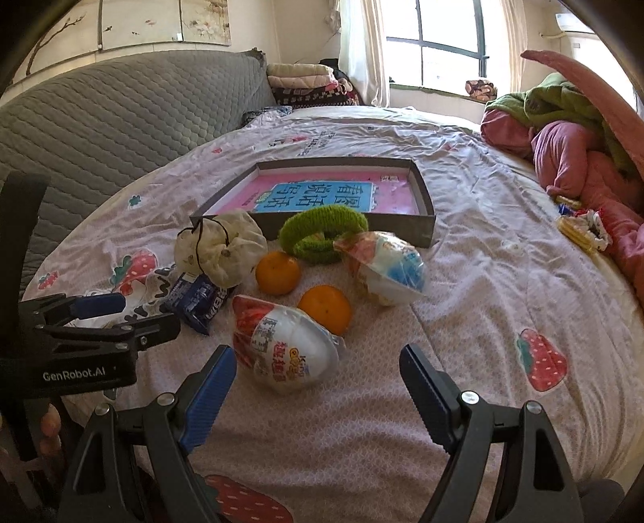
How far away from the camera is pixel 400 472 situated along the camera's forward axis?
0.338 ft

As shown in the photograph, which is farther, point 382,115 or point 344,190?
point 382,115

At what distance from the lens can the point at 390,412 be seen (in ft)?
0.427

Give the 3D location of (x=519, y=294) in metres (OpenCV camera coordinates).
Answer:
(0.194, 0.012, 0.183)

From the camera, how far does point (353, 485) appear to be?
101mm

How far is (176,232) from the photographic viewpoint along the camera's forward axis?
0.330m

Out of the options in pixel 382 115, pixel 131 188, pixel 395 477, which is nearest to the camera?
pixel 395 477

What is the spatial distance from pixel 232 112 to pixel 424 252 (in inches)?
54.19

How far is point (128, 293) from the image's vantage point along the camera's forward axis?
0.231m

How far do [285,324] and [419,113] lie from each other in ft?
5.348

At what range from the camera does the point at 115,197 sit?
516 millimetres

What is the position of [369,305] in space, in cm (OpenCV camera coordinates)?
(3.9, 1.9, 19.2)

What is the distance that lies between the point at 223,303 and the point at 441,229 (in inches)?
9.97

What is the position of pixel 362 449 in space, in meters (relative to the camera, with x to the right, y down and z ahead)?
(0.024, 0.096, 0.116)

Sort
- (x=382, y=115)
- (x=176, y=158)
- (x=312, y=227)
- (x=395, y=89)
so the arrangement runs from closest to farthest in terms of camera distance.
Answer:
(x=312, y=227)
(x=176, y=158)
(x=382, y=115)
(x=395, y=89)

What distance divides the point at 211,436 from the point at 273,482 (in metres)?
0.051

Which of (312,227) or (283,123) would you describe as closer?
(312,227)

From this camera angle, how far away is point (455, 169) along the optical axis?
0.431m

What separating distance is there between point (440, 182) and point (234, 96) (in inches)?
52.39

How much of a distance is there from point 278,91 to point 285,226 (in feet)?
6.513

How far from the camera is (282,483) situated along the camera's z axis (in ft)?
0.345

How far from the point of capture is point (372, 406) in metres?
0.135
